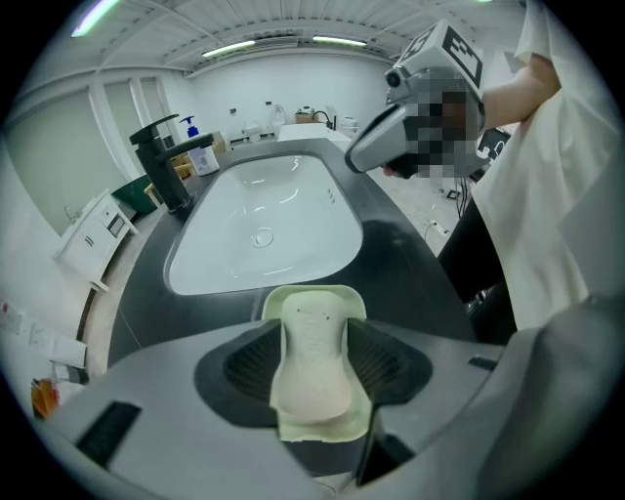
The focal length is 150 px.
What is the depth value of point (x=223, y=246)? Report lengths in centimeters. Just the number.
28.6
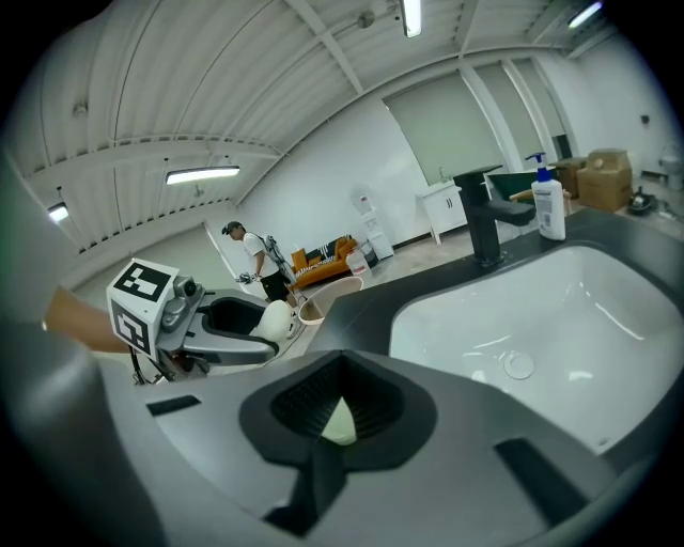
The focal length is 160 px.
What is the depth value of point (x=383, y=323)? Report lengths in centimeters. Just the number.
28.1
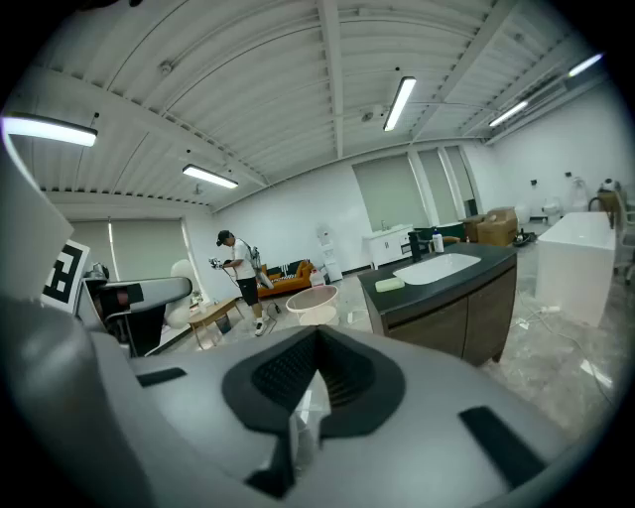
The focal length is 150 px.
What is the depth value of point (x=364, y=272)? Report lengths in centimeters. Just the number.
319.5
